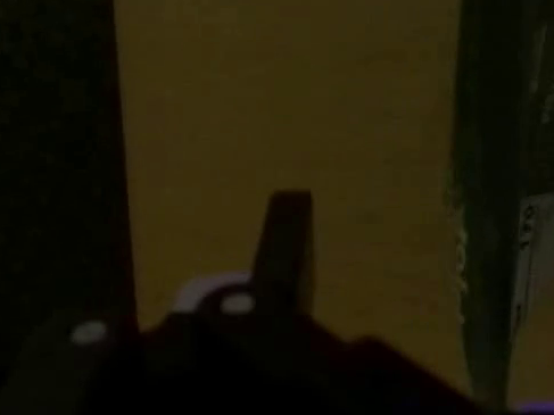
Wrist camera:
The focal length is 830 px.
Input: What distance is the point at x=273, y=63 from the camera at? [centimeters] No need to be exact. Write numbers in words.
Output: thirty-nine centimetres
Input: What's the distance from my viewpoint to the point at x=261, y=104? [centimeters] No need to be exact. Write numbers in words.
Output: forty centimetres
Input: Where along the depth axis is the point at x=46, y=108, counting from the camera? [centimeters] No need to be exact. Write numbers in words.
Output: seventy-seven centimetres
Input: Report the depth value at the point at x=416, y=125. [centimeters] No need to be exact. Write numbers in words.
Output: thirty-seven centimetres
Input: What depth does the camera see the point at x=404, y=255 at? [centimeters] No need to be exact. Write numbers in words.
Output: thirty-eight centimetres
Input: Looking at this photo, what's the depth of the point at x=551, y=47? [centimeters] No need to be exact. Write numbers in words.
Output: twenty-one centimetres
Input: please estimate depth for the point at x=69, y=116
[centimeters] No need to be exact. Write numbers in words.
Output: seventy-seven centimetres
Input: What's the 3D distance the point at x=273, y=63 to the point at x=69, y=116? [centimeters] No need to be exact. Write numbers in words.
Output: forty-one centimetres
